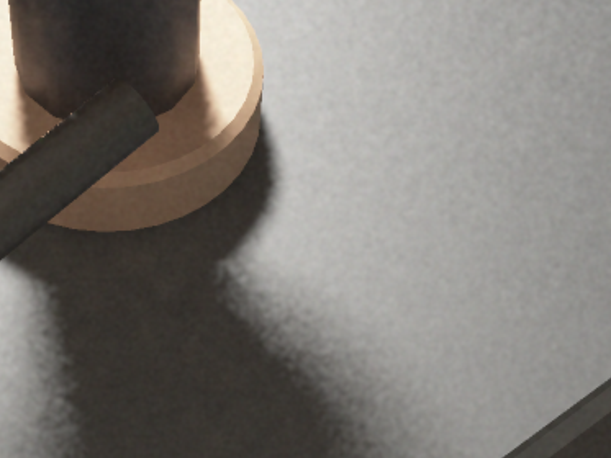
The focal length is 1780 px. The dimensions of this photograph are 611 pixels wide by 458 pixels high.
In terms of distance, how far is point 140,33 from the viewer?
2.078ft

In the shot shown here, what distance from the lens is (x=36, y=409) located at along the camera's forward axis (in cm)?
63.6

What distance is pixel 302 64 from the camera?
2.438 feet

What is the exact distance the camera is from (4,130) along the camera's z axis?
66.6 centimetres

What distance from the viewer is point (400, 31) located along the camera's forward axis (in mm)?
758

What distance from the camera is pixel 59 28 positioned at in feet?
2.071
